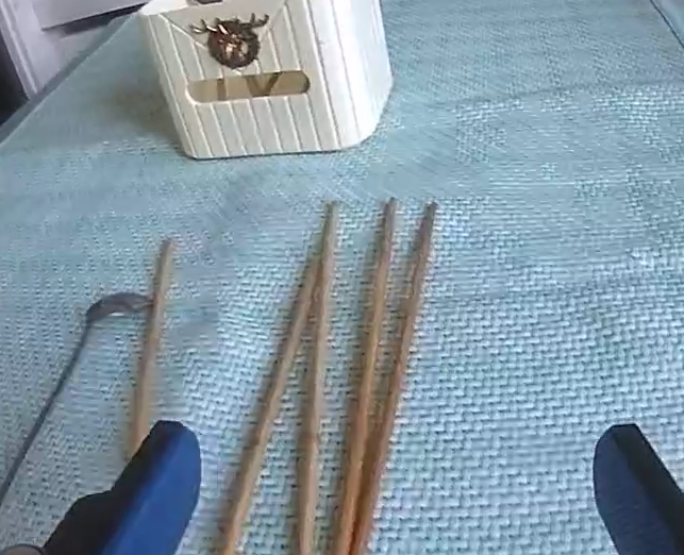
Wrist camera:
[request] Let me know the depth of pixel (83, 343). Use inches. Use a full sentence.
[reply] From the viewpoint of this photo, pixel (83, 343) is 14.7in away.
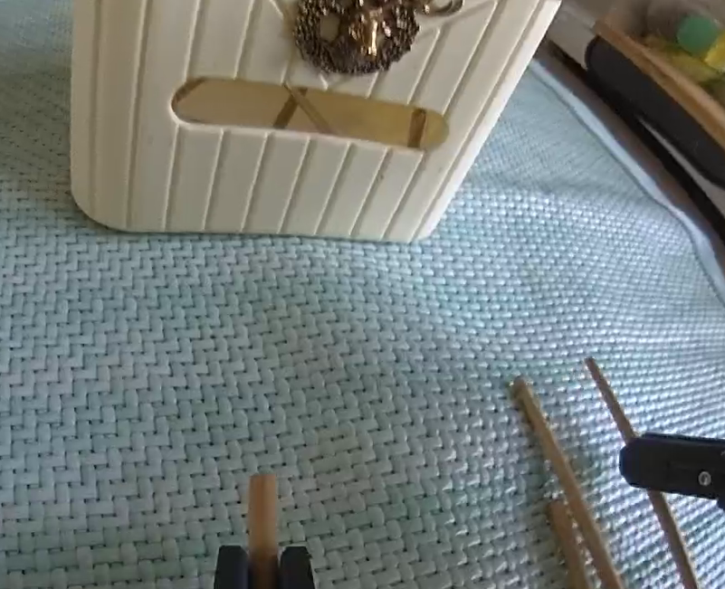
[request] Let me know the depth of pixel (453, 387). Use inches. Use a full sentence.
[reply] From the viewpoint of this photo, pixel (453, 387) is 7.9in away.
